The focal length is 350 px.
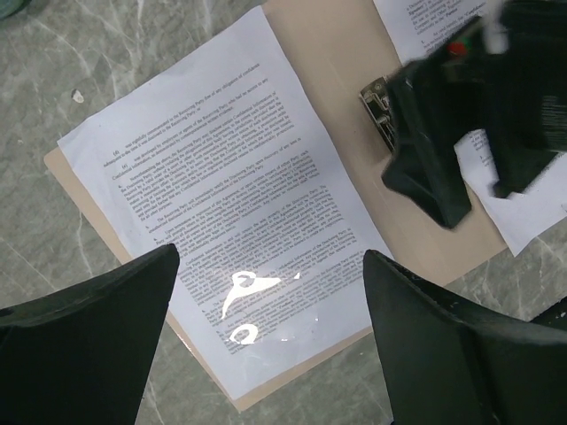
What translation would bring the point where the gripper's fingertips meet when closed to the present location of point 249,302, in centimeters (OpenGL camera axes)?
(-2.6, -6.6, -18.2)

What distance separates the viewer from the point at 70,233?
313 mm

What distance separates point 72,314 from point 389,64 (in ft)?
1.000

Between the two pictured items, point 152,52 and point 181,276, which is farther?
point 181,276

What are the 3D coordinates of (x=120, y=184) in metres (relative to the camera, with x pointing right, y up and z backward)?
(-0.143, 0.027, -0.305)

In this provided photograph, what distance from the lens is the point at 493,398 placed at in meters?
0.061

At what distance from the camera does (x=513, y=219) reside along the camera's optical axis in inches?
12.86

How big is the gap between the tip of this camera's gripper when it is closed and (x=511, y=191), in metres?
0.147

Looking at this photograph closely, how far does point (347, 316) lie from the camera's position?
33.9 cm

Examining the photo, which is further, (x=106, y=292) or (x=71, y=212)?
(x=71, y=212)

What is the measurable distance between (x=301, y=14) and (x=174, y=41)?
109 millimetres

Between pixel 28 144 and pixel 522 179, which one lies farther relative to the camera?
pixel 28 144

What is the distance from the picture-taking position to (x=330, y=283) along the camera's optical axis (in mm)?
332

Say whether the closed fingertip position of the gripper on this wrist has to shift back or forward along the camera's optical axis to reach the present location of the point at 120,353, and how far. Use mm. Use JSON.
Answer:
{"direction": "back", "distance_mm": 50}

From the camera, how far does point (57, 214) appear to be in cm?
30.9

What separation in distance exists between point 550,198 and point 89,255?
0.437m

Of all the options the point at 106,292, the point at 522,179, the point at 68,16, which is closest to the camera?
the point at 106,292

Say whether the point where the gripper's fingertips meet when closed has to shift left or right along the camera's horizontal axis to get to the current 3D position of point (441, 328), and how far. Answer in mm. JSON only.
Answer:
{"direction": "right", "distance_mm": 41}

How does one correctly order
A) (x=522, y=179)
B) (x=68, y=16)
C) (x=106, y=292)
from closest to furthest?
1. (x=106, y=292)
2. (x=522, y=179)
3. (x=68, y=16)

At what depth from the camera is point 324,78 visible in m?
0.300

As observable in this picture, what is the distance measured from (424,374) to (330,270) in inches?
9.66

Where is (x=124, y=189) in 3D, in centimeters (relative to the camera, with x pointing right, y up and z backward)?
(-14.0, 2.3, -30.6)

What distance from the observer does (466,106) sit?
18.1 cm

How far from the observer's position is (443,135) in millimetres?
184

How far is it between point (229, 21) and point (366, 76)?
0.125 metres

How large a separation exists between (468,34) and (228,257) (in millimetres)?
245

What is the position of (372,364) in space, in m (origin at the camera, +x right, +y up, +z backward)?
(0.092, -0.153, -0.352)
